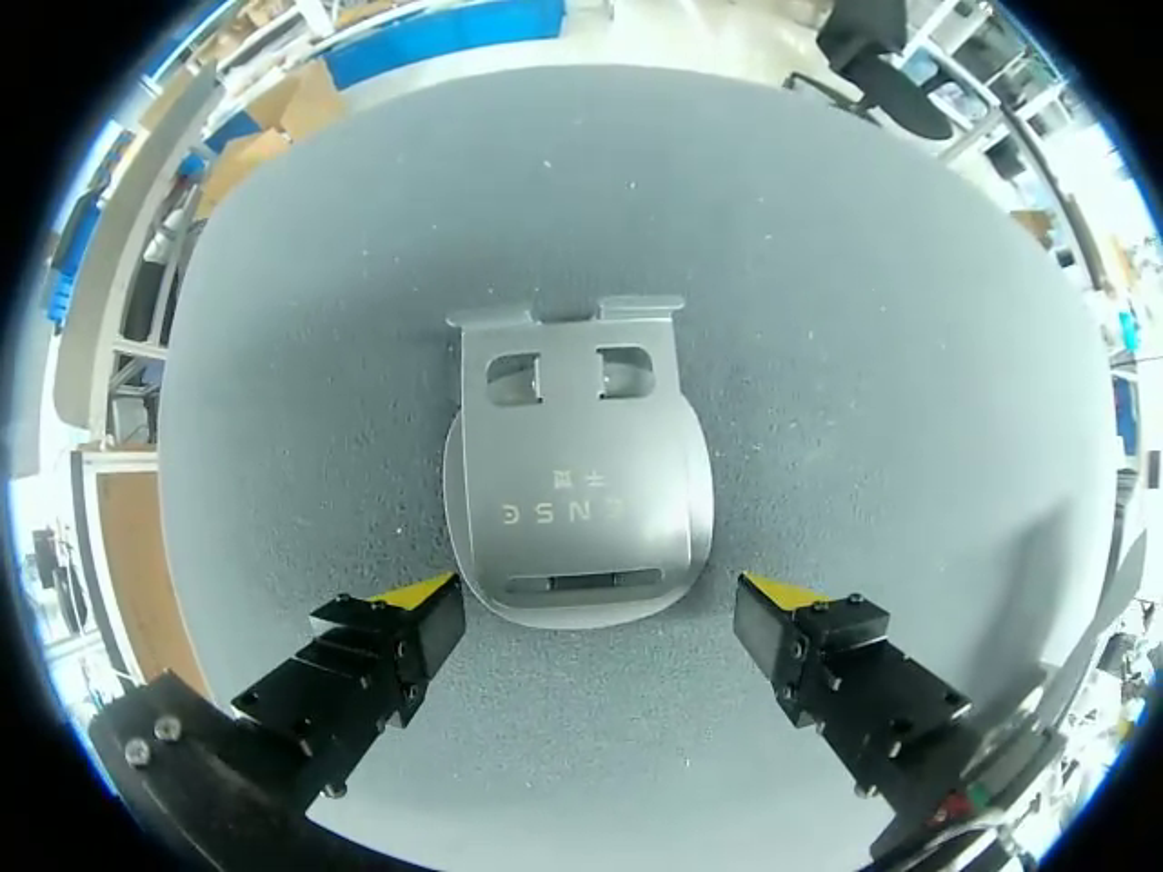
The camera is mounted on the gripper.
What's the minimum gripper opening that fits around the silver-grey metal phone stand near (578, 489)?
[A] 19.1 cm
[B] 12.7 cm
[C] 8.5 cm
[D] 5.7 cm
[C]
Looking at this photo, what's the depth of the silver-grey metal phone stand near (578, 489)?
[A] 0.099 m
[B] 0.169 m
[A]
